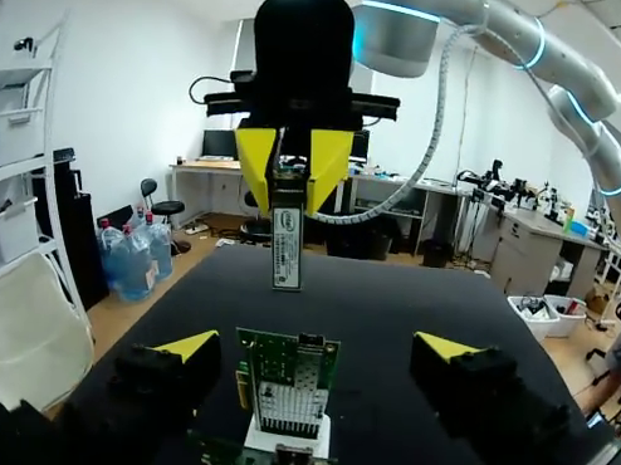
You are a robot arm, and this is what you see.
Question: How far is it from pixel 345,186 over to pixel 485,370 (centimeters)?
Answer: It comes to 242.5 centimeters.

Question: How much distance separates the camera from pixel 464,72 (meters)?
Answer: Maybe 2.259 meters.

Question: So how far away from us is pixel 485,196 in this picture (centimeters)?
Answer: Approximately 189.9 centimeters.

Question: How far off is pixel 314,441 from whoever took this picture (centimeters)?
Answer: Maybe 18.3 centimeters.

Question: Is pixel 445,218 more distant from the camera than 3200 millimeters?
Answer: no

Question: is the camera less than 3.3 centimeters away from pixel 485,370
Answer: no

